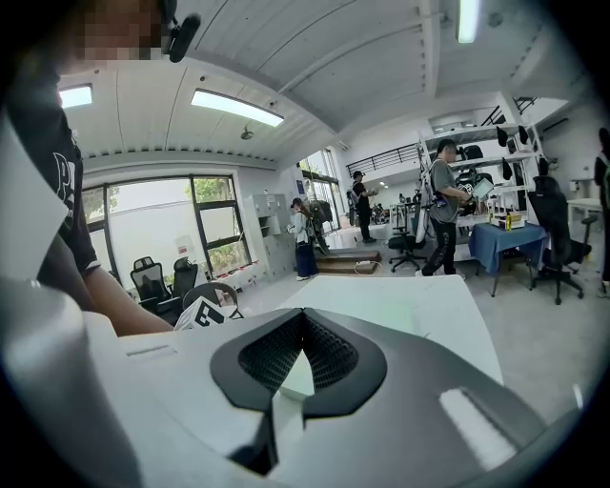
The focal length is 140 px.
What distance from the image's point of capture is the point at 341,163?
5.231 m

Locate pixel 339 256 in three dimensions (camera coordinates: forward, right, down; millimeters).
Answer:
(2954, 713, 362)

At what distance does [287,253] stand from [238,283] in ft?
4.106

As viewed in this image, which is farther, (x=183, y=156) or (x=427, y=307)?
(x=183, y=156)

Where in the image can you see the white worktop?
[447, 319]

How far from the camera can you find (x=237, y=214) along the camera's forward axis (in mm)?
3181

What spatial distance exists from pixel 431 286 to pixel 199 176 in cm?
374.2

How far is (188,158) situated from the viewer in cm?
202.1

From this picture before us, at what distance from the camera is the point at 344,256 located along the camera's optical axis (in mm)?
2881

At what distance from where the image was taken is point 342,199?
17.645 feet

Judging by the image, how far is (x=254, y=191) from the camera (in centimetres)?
325.6

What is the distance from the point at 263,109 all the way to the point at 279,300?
2691 millimetres

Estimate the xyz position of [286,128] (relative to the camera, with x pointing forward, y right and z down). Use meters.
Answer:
(2.341, -0.364, -2.120)

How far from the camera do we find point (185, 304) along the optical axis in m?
1.103

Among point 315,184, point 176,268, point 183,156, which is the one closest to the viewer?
point 176,268

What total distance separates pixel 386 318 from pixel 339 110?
3.023m

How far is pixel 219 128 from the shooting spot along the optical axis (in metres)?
1.799

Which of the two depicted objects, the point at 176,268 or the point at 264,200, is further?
the point at 264,200
